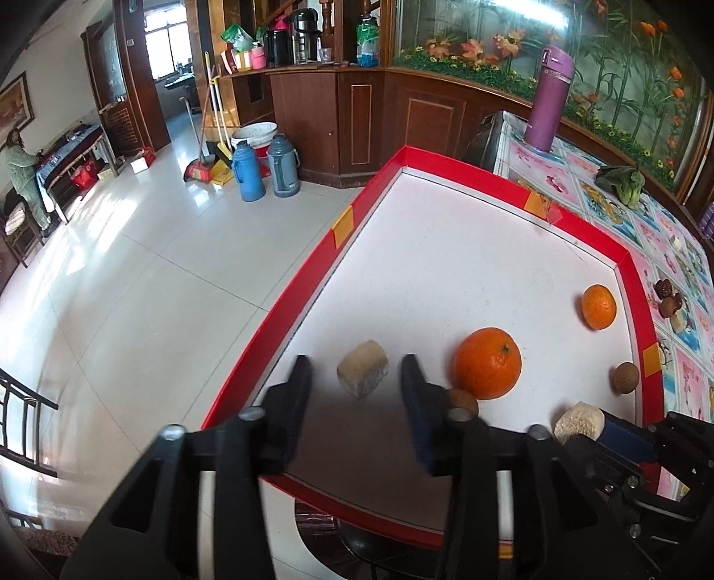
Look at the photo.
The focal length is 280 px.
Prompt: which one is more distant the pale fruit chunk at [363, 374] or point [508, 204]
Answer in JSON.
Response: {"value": "point [508, 204]"}

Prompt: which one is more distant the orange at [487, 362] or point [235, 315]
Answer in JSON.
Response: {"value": "point [235, 315]"}

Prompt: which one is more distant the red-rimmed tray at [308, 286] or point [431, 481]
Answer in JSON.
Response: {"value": "red-rimmed tray at [308, 286]"}

